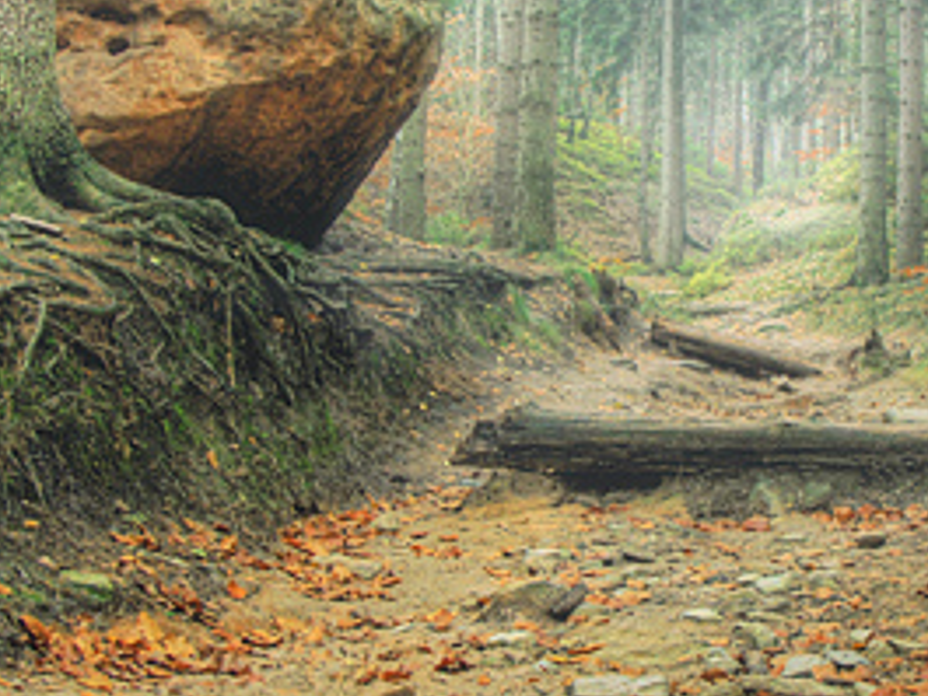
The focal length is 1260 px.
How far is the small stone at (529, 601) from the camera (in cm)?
454.5
